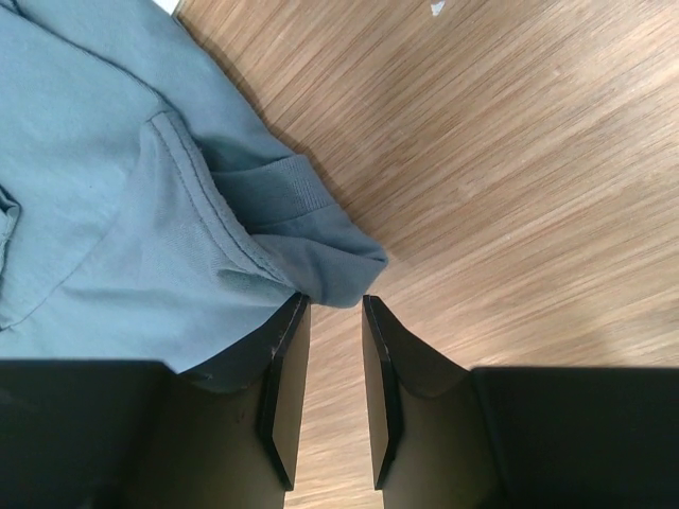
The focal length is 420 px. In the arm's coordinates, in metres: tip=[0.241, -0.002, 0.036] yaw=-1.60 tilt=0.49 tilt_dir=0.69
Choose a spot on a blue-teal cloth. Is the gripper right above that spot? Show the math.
Blue-teal cloth: pixel (161, 223)
Going straight down, the gripper lands at: (340, 292)
Error right in the picture ≈ -0.077 m
Error up in the picture ≈ 0.017 m
Picture right, in the arm's axes = (cos(yaw), sin(yaw)) = (cos(-1.60), sin(-1.60)) = (-0.029, -1.000)
Picture up, in the arm's axes = (-sin(yaw), cos(yaw)) = (1.000, -0.029)
Move = error right × picture right + error up × picture up = -0.077 × (-0.029, -1.000) + 0.017 × (1.000, -0.029) = (0.019, 0.077) m
New position = tip + move = (0.241, -0.002) + (0.019, 0.077) = (0.260, 0.075) m
Distance to move = √(0.019² + 0.077²) = 0.079 m
Lined up (within 0.02 m)? 0.079 ≥ 0.02, so no
